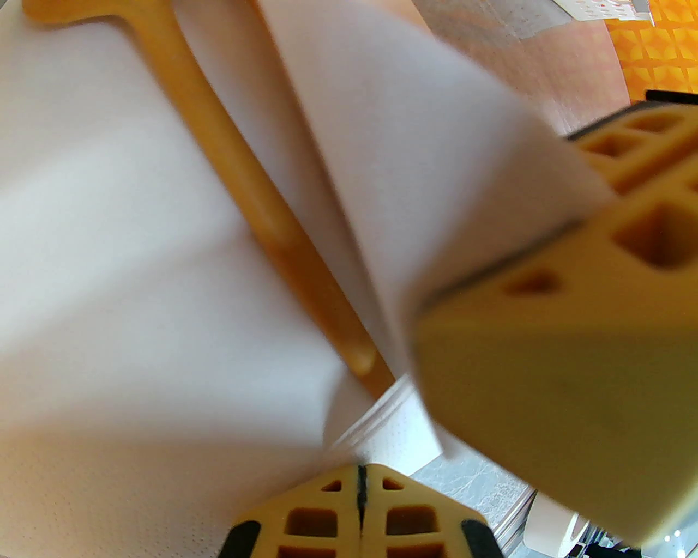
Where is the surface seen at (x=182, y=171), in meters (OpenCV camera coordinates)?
(-0.031, -0.022, 0.060)

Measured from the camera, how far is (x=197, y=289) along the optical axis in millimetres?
65

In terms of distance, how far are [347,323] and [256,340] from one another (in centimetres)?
2.1

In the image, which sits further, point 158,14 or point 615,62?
point 615,62

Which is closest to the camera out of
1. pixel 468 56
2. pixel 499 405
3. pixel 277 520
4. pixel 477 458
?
pixel 499 405

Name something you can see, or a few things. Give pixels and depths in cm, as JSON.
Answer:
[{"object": "napkin", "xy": [108, 273], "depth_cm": 5.4}, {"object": "utensil handle", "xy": [273, 217], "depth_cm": 6.9}]

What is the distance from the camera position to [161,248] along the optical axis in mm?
60

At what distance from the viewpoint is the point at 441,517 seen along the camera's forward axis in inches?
2.43

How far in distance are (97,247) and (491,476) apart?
6.98 inches

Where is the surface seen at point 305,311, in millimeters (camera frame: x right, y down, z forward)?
(-10, 5, 80)

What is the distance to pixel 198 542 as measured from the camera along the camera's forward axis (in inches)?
2.66

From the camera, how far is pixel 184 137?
59 millimetres

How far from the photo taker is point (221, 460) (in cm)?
7.1

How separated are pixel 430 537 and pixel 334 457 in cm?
3.9

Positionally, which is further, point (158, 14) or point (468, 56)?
point (468, 56)

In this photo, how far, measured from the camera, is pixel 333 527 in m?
0.070

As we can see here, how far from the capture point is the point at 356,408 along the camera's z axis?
92mm

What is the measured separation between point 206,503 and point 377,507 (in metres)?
0.040
